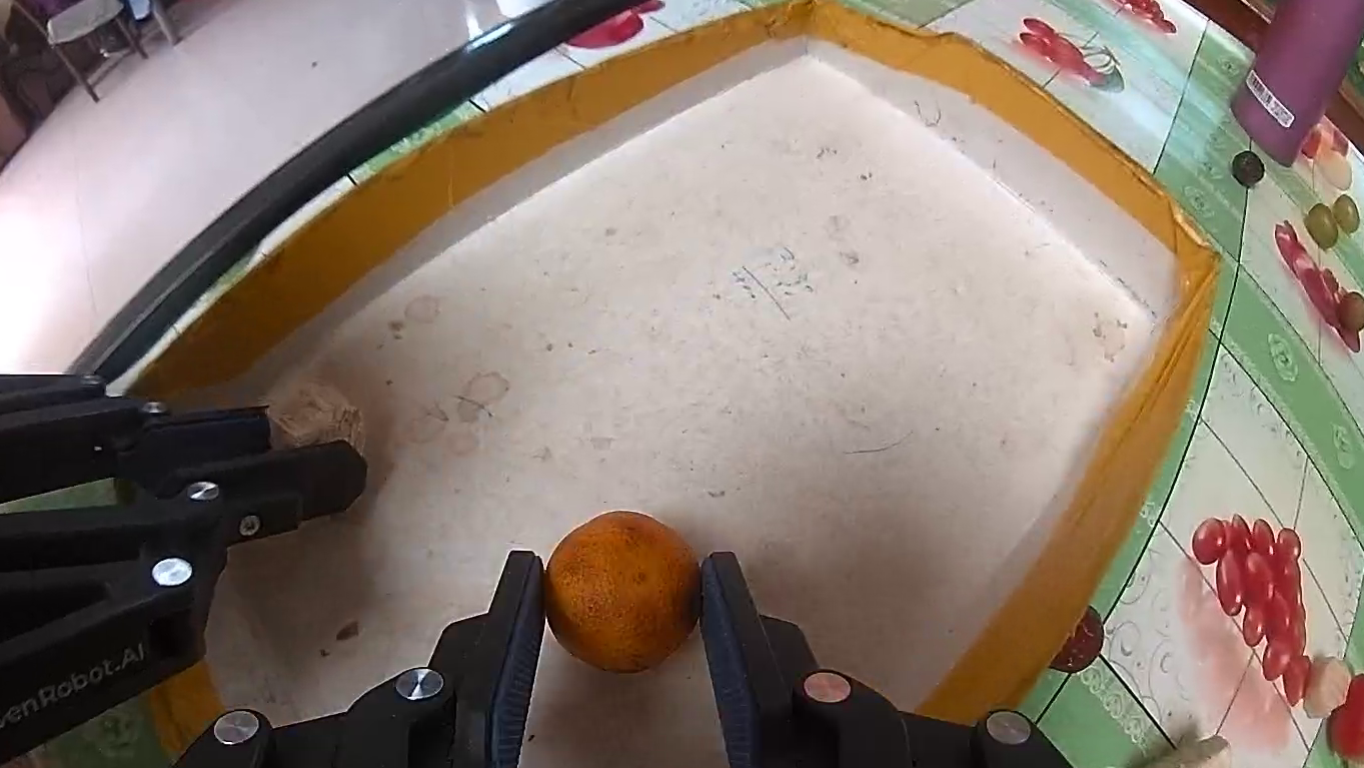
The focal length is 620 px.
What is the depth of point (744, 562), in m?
0.140
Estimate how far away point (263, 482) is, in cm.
12.1
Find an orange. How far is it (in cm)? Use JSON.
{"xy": [620, 592], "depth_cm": 11.2}
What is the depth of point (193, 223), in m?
1.399
